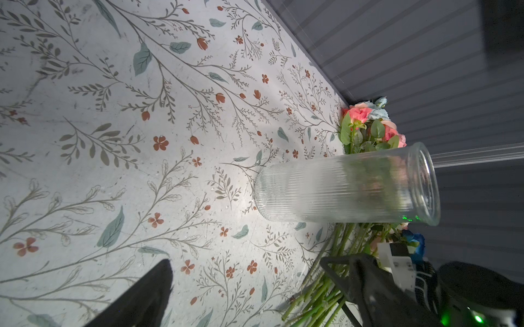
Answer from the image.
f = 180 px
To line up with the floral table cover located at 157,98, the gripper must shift left.
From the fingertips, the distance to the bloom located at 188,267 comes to 15.4 centimeters.
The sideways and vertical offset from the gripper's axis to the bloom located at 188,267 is 8.3 centimeters left and 10.5 centimeters down.
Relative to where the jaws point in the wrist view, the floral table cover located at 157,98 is 5.6 centimeters up.
